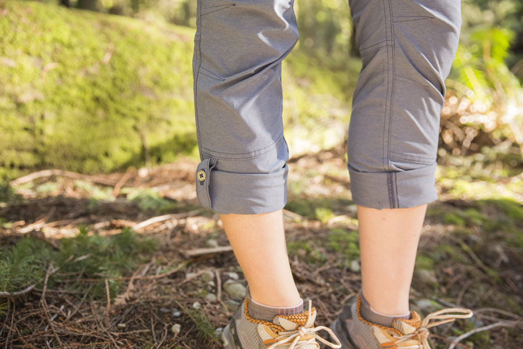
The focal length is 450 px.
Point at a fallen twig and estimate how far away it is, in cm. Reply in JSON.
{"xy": [63, 174], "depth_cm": 176.6}
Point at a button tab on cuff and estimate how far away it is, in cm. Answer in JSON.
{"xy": [204, 181], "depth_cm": 69.5}
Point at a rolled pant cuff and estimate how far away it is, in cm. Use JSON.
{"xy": [241, 189], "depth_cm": 68.4}
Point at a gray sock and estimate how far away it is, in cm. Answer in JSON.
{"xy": [270, 310], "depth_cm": 76.5}
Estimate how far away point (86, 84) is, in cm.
186.2
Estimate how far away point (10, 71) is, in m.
1.661
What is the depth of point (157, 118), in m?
2.039
